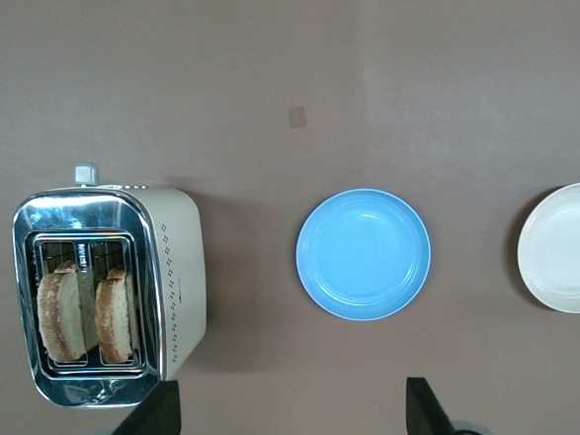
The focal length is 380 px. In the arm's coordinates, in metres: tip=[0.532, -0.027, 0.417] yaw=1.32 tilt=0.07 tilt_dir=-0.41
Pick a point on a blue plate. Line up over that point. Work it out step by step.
Blue plate: at (363, 247)
Where the gripper would land: (315, 239)
Gap right in the image: about 0.071 m
Gap up in the image: about -0.015 m
Image right, in the arm's axes = (cos(yaw), sin(yaw)) = (cos(1.32), sin(1.32)) = (0.248, 0.969)
Image up, in the arm's axes = (-sin(yaw), cos(yaw)) = (-0.969, 0.248)
Move = gap right * image right + gap up * image up = 0.071 * (0.248, 0.969) + (-0.015) * (-0.969, 0.248) = (0.032, 0.065) m
New position = tip + move = (0.532, -0.027) + (0.032, 0.065) = (0.564, 0.038) m
Length of the move = sqrt(0.032^2 + 0.065^2) = 0.072 m
Lined up already (within 0.02 m)? 0.072 >= 0.02, so no
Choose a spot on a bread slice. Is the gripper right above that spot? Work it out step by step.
Bread slice: at (111, 302)
Where the gripper would land: (315, 239)
Gap right in the image: about -0.201 m
Gap up in the image: about -0.030 m
Image right, in the arm's axes = (cos(yaw), sin(yaw)) = (cos(1.32), sin(1.32)) = (0.248, 0.969)
Image up, in the arm's axes = (-sin(yaw), cos(yaw)) = (-0.969, 0.248)
Move = gap right * image right + gap up * image up = -0.201 * (0.248, 0.969) + (-0.030) * (-0.969, 0.248) = (-0.021, -0.202) m
New position = tip + move = (0.532, -0.027) + (-0.021, -0.202) = (0.511, -0.229) m
Length of the move = sqrt((-0.021)^2 + (-0.202)^2) = 0.203 m
Lined up (within 0.02 m)? 0.203 >= 0.02, so no
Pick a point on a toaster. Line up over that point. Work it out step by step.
Toaster: at (139, 229)
Where the gripper would land: (315, 239)
Gap right in the image: about -0.181 m
Gap up in the image: about 0.038 m
Image right, in the arm's axes = (cos(yaw), sin(yaw)) = (cos(1.32), sin(1.32)) = (0.248, 0.969)
Image up, in the arm's axes = (-sin(yaw), cos(yaw)) = (-0.969, 0.248)
Move = gap right * image right + gap up * image up = -0.181 * (0.248, 0.969) + 0.038 * (-0.969, 0.248) = (-0.082, -0.166) m
New position = tip + move = (0.532, -0.027) + (-0.082, -0.166) = (0.450, -0.193) m
Length of the move = sqrt((-0.082)^2 + (-0.166)^2) = 0.185 m
Lined up already (within 0.02 m)? 0.185 >= 0.02, so no
